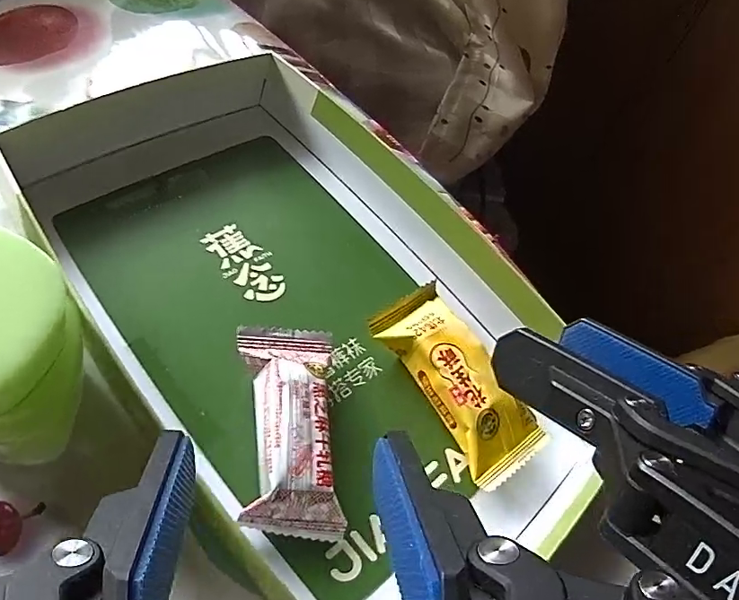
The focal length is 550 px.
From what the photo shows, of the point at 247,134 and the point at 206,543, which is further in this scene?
the point at 247,134

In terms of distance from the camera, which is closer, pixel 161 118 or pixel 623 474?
pixel 623 474

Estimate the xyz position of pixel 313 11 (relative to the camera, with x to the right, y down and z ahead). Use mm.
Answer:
(-50, -313, 540)

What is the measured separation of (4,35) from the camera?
263 millimetres

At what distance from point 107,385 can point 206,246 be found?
0.240 ft

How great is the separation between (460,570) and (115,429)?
5.24 inches

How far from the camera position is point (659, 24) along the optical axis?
663 millimetres

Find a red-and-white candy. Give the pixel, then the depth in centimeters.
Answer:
[293, 427], 16.8 centimeters

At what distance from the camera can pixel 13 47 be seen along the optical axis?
0.260 metres

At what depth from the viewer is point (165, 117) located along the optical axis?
23.5 centimetres

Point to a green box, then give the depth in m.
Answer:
[283, 100], 0.268 m

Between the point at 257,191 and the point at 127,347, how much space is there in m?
0.098

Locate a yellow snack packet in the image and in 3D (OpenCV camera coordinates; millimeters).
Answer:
(453, 391), at (31, 33, 196)

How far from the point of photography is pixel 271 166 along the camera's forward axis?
25.7 cm

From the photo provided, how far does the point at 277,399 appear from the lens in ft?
0.569

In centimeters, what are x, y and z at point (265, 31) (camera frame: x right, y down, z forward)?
(-6.6, -18.5, 34.3)

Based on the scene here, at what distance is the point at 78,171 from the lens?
213mm

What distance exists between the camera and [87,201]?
0.689 feet

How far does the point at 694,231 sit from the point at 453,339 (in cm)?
76.4

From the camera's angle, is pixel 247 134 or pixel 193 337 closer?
pixel 193 337
